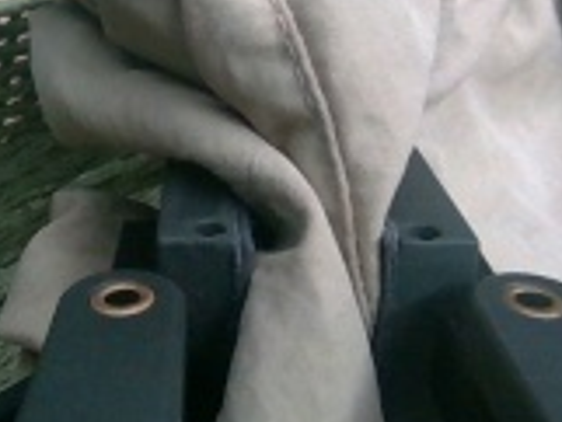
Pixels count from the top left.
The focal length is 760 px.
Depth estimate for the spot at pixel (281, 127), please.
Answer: Around 8.4 centimetres.
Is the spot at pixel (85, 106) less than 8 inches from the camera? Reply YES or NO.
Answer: YES.
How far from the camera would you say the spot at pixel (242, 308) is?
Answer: Around 8.2 centimetres.
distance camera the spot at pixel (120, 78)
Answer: Around 9.2 centimetres.
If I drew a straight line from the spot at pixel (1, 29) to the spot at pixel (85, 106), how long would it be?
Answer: Around 14.3 centimetres.
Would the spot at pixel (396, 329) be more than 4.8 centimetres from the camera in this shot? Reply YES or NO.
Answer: YES.
